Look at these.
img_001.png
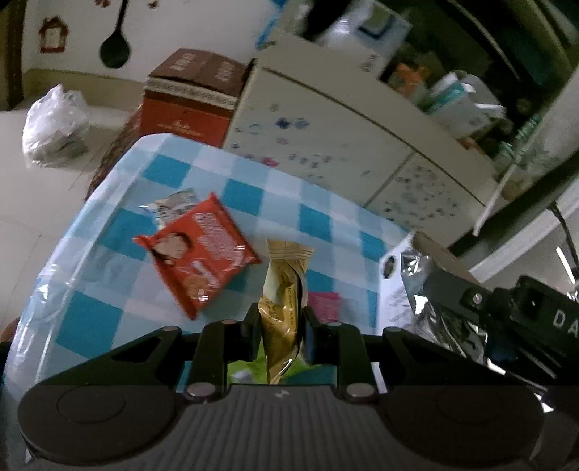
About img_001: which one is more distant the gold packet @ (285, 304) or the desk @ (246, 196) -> desk
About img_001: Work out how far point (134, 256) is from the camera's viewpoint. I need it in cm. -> 24.8
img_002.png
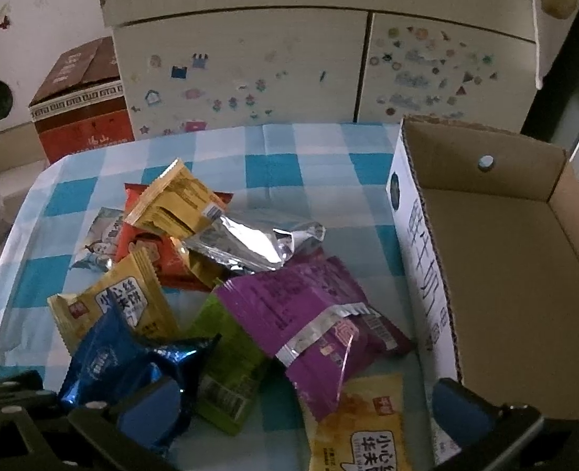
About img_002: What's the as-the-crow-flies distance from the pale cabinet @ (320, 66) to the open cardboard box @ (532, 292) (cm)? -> 31.6
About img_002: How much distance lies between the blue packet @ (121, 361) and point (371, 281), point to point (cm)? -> 19.4
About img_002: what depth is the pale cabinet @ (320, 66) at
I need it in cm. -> 40.7
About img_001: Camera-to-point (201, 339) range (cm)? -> 8.5
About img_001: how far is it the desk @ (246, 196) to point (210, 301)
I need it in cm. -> 16.2
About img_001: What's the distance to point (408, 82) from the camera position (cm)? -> 29.8
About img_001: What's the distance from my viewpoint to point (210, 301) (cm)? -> 25.7
